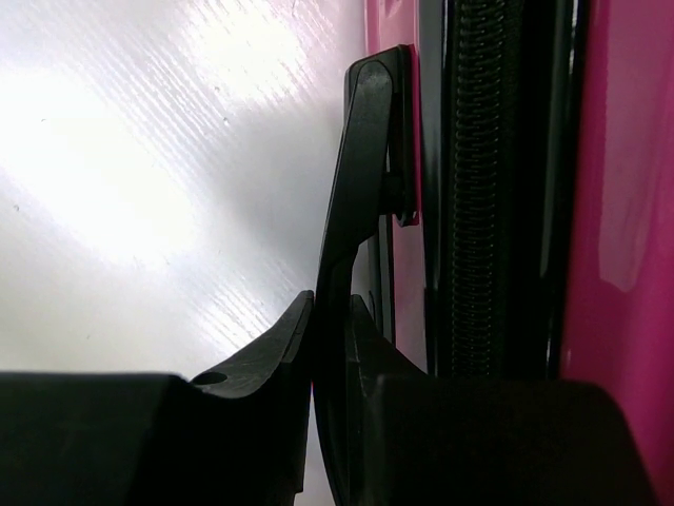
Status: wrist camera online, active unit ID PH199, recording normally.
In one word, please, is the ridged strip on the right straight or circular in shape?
Straight

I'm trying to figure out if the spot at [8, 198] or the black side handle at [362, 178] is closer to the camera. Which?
The black side handle at [362, 178]

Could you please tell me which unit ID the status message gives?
Unit ID PH199

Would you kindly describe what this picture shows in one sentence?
A close-up shows dark gripper jaws around a black handle on a glossy pink case with a black zipper, beside a pale, shiny surface.

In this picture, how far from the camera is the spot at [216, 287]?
19.1 cm

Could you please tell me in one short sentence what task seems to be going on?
The gripper seems to be grasping a handle on the side of a case.

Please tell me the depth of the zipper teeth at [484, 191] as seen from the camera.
10.1 cm

